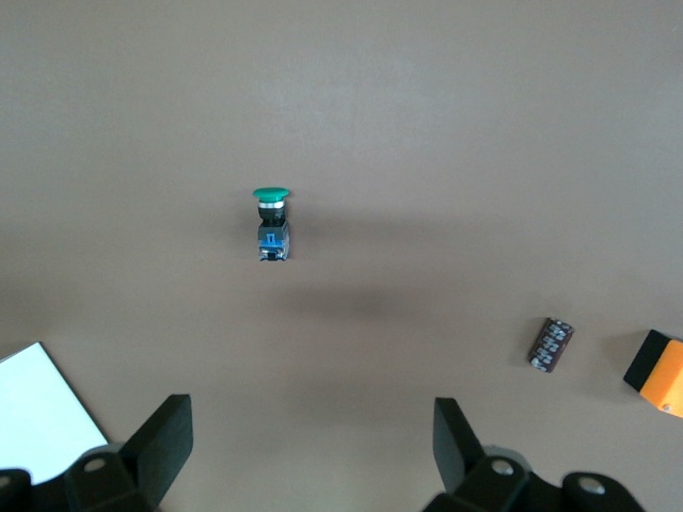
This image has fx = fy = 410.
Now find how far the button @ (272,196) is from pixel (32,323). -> Somewhere around 35.9cm.
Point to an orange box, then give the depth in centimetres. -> (661,368), 48.3cm
